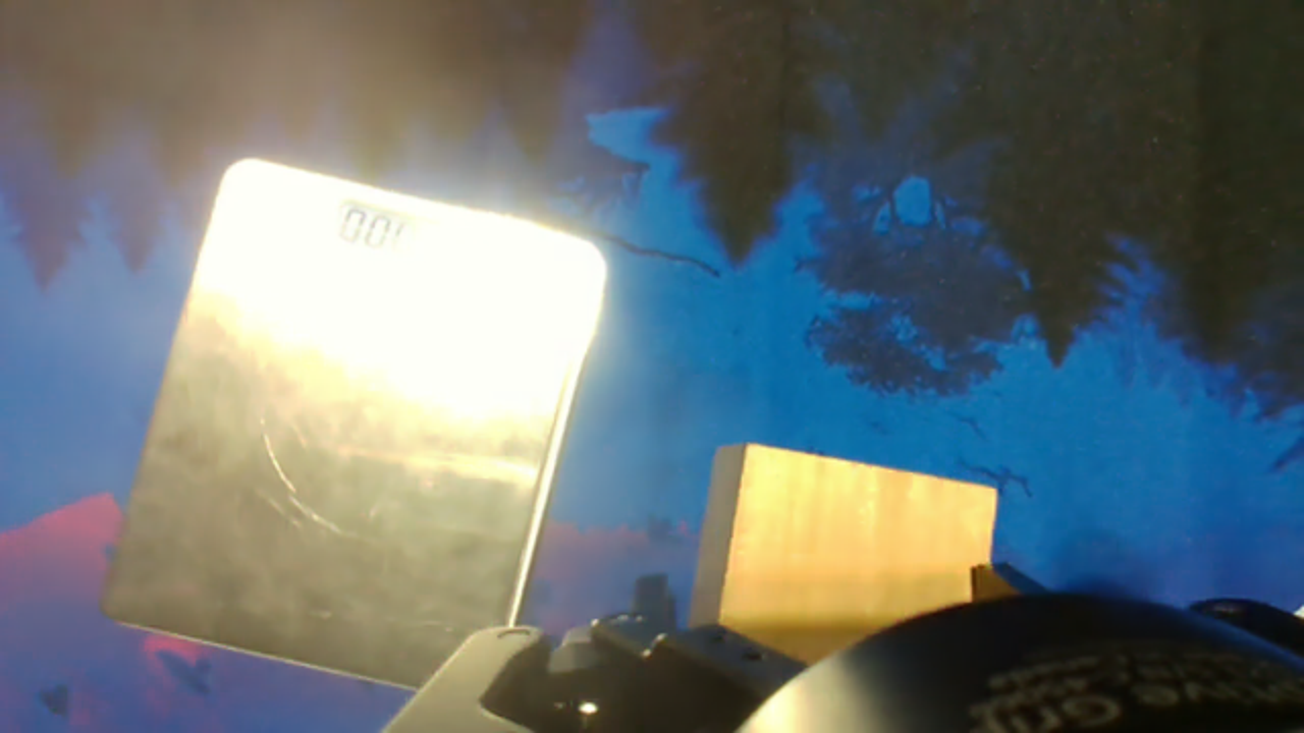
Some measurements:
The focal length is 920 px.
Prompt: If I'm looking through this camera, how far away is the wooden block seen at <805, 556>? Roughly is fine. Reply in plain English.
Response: Looking through the camera, the wooden block seen at <805, 556> is about 8 inches away.

